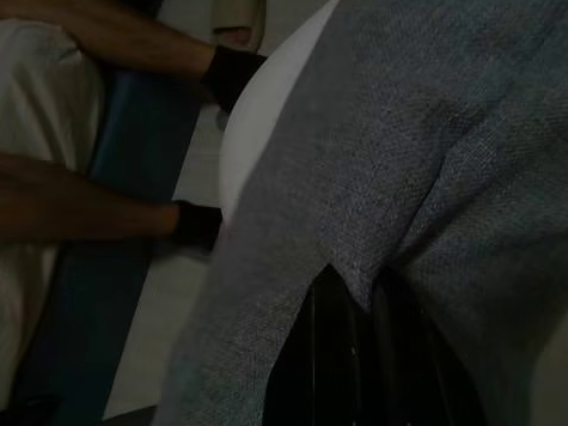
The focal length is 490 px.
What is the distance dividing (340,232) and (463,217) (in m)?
0.027

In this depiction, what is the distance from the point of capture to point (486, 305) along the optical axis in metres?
0.112

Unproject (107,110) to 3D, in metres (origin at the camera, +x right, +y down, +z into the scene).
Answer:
(-0.283, -0.164, 0.795)

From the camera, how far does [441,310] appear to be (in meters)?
0.108

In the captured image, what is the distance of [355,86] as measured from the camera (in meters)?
0.112

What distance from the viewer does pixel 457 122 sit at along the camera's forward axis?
99 millimetres

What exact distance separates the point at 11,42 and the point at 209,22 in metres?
0.415

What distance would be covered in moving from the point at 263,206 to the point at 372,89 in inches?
1.57

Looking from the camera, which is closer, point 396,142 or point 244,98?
point 396,142

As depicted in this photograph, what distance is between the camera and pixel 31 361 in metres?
0.656

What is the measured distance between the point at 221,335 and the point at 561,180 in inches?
3.48

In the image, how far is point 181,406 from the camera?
4.75 inches

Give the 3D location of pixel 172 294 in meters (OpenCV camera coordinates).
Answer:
(-0.195, 0.145, 0.869)

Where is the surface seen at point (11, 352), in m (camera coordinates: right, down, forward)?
(-0.328, 0.168, 0.605)

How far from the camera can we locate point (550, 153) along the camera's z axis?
10.1cm

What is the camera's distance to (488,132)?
9.8 cm

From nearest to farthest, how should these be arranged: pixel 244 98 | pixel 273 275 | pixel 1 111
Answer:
pixel 273 275 < pixel 244 98 < pixel 1 111

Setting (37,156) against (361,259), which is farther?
(37,156)

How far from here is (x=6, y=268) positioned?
0.607 metres

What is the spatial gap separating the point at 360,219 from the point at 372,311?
20 mm

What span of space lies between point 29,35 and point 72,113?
0.368 feet

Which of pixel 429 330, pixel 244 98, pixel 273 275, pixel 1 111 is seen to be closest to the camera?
pixel 429 330

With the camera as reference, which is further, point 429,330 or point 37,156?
point 37,156
